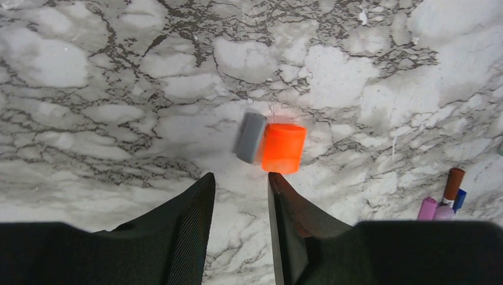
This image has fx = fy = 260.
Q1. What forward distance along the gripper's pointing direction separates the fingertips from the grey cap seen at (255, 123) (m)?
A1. 0.032

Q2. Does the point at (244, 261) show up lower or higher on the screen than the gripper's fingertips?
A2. Lower.

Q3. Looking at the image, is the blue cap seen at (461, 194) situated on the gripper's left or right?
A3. right

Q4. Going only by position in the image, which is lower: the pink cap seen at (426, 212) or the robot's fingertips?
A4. The pink cap seen at (426, 212).

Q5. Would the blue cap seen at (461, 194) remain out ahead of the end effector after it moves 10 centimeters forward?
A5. No.

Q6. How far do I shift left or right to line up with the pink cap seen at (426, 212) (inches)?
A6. 8.1 right

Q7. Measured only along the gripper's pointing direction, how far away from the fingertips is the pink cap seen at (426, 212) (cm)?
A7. 4.5

